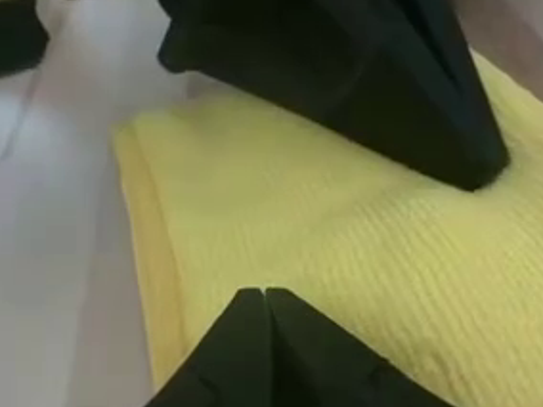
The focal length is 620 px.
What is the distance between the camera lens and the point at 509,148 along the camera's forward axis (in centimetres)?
13.0

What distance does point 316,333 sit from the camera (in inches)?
3.39

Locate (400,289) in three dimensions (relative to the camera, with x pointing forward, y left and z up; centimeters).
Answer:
(11.3, -2.2, -1.5)

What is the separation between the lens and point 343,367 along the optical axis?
0.248 ft

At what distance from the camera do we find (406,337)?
0.352 feet

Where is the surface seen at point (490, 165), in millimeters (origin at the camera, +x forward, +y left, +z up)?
(126, -42, 7)

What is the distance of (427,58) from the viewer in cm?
13.6

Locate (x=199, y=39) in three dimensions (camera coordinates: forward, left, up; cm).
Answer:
(15.8, 1.9, 4.2)

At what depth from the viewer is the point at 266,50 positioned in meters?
0.155

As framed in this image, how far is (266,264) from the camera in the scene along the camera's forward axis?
12.1cm

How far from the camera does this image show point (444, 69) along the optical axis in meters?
0.136

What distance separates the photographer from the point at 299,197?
13.1 centimetres
